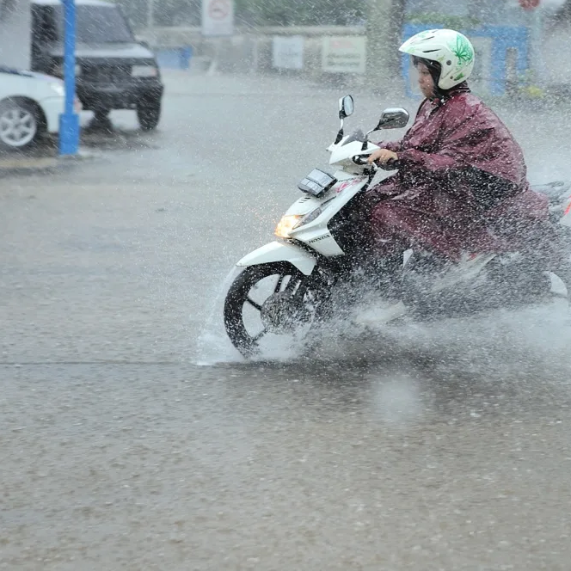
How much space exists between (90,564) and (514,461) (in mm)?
1792

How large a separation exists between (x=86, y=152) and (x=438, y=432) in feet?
38.3

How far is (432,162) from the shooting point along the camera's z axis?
19.8 ft

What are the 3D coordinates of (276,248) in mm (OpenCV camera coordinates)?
(-43, -176, 6035)

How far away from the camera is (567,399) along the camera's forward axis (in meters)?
5.66

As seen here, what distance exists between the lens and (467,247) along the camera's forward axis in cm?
622

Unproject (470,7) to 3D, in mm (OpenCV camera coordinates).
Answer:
(5827, -8748, 39482)

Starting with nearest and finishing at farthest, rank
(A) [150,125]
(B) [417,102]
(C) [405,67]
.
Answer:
(A) [150,125]
(B) [417,102]
(C) [405,67]

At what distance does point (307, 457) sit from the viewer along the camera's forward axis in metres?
4.86

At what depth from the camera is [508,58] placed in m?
29.1

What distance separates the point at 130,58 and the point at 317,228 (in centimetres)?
1349

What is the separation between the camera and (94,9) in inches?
773

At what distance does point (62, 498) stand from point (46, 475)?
254 mm

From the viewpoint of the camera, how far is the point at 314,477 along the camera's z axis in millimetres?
4639

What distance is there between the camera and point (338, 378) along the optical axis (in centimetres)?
596

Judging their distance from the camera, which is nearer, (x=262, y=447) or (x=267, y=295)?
(x=262, y=447)

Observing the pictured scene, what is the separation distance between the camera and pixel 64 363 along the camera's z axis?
20.4 ft

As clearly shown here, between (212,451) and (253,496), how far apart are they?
1.70ft

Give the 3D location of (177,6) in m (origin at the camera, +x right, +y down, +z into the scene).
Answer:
(-5.04, -13.03, 58.56)

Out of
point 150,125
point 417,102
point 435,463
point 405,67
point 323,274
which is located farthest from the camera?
point 405,67

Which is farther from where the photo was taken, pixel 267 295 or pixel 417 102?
pixel 417 102

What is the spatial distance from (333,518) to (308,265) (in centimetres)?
200

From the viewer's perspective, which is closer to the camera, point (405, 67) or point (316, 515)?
point (316, 515)
